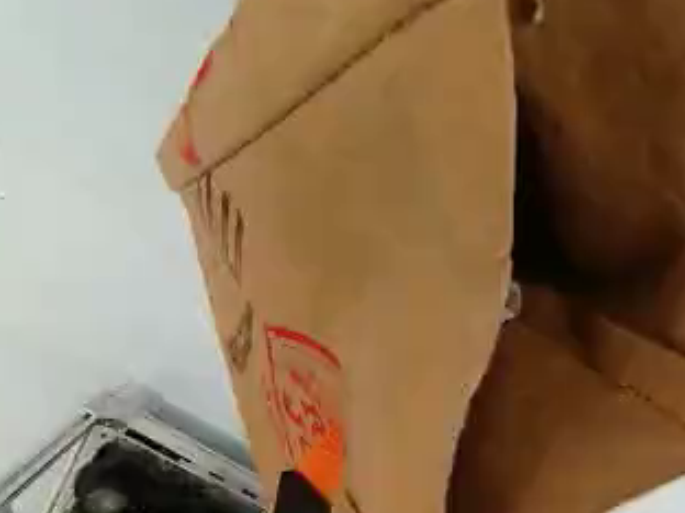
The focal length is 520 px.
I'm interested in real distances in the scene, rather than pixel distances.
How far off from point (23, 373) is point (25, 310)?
0.316 ft

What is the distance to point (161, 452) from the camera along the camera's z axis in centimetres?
64.7

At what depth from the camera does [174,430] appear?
0.676m

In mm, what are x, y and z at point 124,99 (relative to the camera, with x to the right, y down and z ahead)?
(-259, -179, 680)

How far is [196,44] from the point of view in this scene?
0.666m

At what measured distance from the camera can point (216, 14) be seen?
2.163 ft

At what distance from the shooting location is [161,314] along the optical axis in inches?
28.28

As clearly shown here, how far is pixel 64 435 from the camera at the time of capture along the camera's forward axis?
571 millimetres

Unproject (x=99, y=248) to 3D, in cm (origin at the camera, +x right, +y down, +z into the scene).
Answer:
(-31.7, -0.6, 71.0)

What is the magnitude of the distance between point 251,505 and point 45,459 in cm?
26.0

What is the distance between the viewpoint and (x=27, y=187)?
2.313 ft

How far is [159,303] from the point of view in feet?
2.350

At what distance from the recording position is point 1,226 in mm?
715

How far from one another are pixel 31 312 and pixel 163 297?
7.43 inches

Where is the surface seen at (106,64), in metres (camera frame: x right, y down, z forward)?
(-0.274, -0.216, 0.676)
